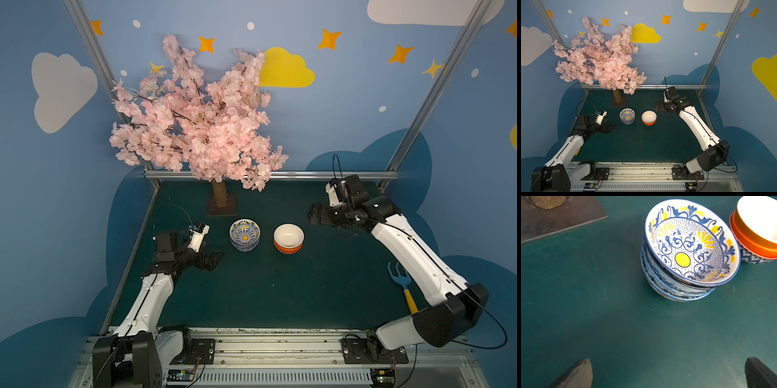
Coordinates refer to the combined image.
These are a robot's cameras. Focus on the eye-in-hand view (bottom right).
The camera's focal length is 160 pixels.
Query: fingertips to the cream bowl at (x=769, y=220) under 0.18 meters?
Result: no
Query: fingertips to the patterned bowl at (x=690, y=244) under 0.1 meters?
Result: no
